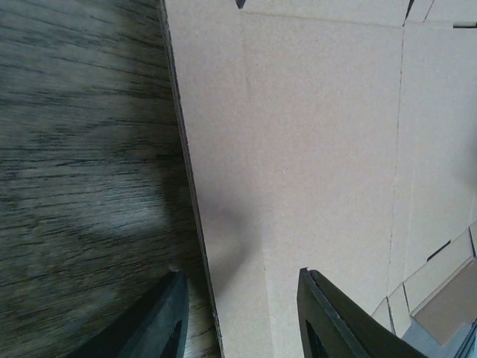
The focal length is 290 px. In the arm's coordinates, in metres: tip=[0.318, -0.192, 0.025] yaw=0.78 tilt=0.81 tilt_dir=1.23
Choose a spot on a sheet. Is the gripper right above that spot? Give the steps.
Sheet: at (320, 134)
Spot straight below the gripper: (225, 279)
Offset right in the picture ~ 0.056 m
Offset up in the picture ~ 0.051 m
Picture right, in the arm's axes = (cos(yaw), sin(yaw)) = (cos(0.78), sin(0.78)) = (0.711, 0.703)
Picture up, in the arm's axes = (-sin(yaw), cos(yaw)) = (-0.703, 0.711)
Move = offset right * picture right + offset up * picture up = 0.056 * (0.711, 0.703) + 0.051 * (-0.703, 0.711) = (0.004, 0.076) m
New position = tip + move = (0.318, -0.192) + (0.004, 0.076) = (0.322, -0.116) m
Length of the move = sqrt(0.004**2 + 0.076**2) = 0.076 m
Lined up (within 0.02 m)? 0.076 >= 0.02, so no
